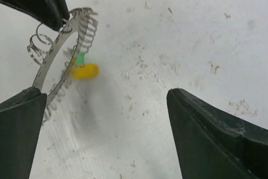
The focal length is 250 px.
With respect to the fingers, the yellow tag at [85, 71] is located on the left.
The approach depth from the fingertips to the yellow tag at [85, 71] is about 7 inches.
